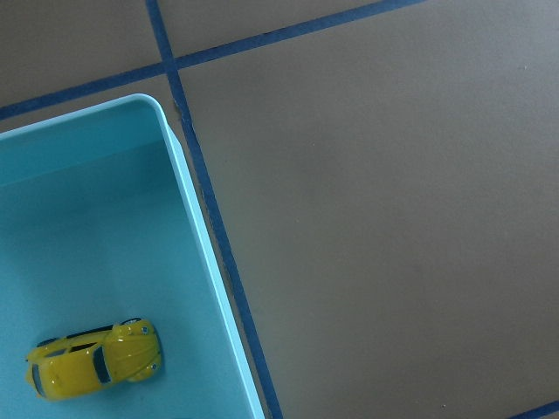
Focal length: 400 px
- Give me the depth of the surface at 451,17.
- Looks like 14.3 inches.
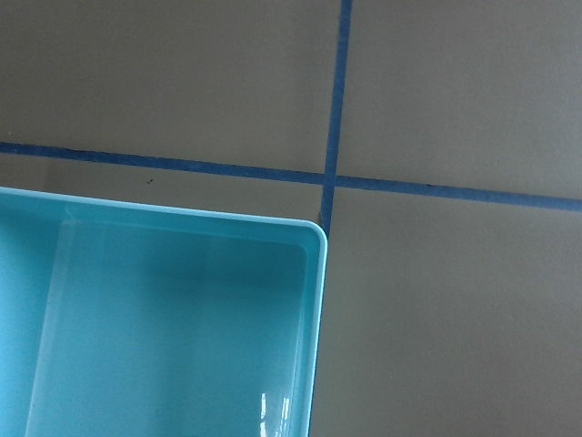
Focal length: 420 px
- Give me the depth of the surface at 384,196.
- Looks like 14.6 inches.
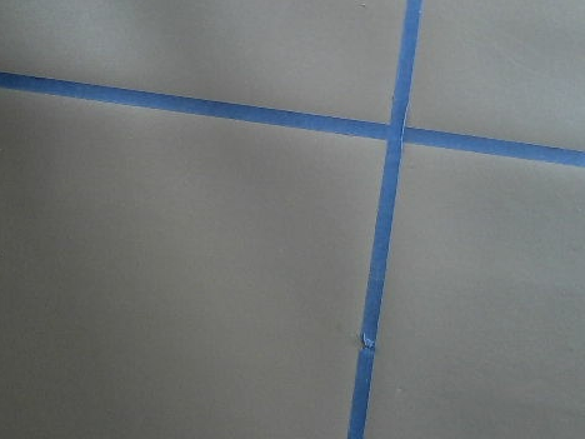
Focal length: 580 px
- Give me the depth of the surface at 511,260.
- Looks like 14.8 inches.
